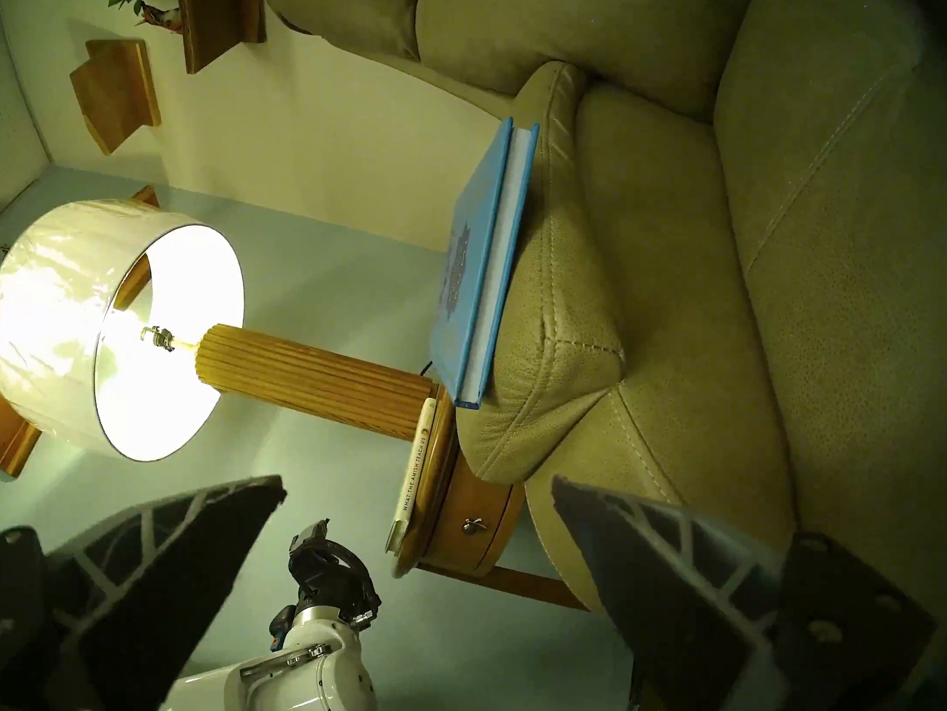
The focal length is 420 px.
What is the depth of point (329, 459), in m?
1.054
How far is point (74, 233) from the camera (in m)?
0.590
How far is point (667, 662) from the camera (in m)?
0.065
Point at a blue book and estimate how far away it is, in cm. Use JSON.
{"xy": [489, 206], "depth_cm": 23.2}
